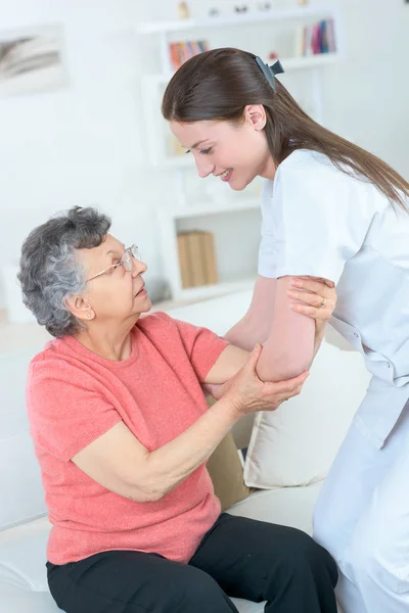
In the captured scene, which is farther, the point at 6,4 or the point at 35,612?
the point at 6,4

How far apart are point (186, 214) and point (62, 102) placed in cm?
94

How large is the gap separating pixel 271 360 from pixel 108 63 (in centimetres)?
360

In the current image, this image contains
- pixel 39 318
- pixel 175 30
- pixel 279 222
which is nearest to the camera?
pixel 279 222

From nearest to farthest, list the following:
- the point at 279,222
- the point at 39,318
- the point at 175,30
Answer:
the point at 279,222
the point at 39,318
the point at 175,30

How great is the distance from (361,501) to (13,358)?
0.97 m

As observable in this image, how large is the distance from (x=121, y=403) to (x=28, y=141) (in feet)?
10.7

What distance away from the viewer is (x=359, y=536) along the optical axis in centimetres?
168

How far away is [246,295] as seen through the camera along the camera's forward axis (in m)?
2.60

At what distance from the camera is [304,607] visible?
170cm

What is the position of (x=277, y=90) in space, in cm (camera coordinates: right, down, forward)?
(15, -44, 172)

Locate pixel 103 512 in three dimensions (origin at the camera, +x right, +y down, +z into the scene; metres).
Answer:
(-0.21, 0.43, 1.79)

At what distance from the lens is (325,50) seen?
4.91m

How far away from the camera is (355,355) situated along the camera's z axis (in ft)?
8.41

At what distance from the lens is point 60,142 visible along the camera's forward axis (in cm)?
485

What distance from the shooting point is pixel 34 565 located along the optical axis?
2006mm

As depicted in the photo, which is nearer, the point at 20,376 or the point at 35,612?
the point at 35,612

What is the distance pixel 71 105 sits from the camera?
4824 mm

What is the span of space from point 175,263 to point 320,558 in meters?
3.20

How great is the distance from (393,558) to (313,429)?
0.79 meters

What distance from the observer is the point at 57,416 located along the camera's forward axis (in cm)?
174

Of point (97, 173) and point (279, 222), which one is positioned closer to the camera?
point (279, 222)

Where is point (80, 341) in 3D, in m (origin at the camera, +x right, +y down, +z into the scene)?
(-0.28, 0.08, 1.90)
